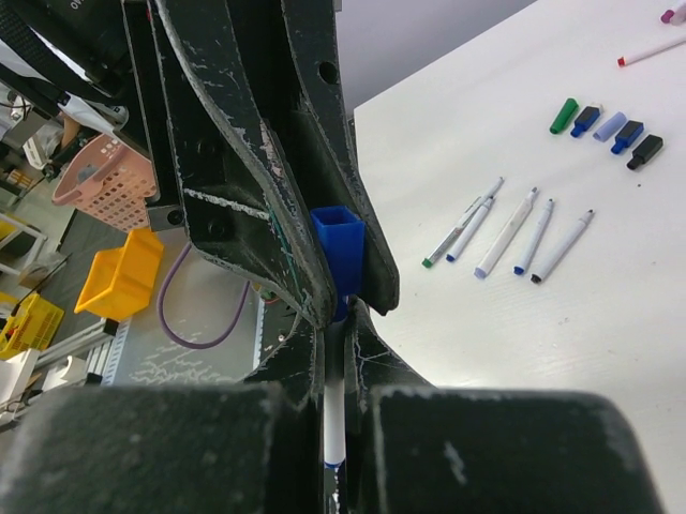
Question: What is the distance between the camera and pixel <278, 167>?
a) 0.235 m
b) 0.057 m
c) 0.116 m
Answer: c

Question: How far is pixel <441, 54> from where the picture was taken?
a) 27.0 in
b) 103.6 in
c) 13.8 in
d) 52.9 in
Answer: a

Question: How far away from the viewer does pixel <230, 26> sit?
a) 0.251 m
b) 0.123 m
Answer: b

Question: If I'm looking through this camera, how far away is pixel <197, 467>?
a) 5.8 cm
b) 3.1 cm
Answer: b

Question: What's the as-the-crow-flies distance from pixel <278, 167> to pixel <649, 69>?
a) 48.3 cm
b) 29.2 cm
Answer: a

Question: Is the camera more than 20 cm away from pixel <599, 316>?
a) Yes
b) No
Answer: a

